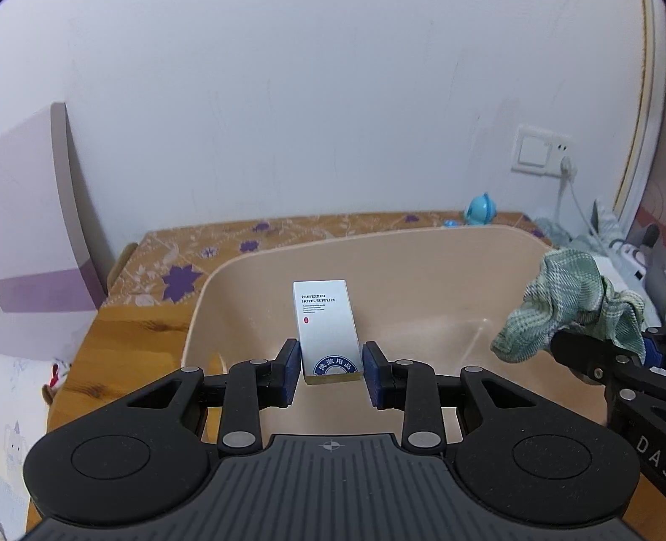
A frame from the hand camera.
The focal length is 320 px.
Estimate depth: the point at (x=317, y=426). (Unit: centimeters) No need to be exact.
Around 24 centimetres.
Tell me: the floral printed cover near (x=185, y=267) or the point at (x=433, y=406), which is nearer the camera?
Should be the point at (x=433, y=406).
Determine the distance from the floral printed cover near (x=185, y=267) to the point at (x=282, y=371). (Unit: centimeters) No need to be exact.
About 38 centimetres apart.
What's the camera depth reading for the point at (x=196, y=372)? (Unit: centimeters) No need to be exact.
Its depth is about 9 centimetres.
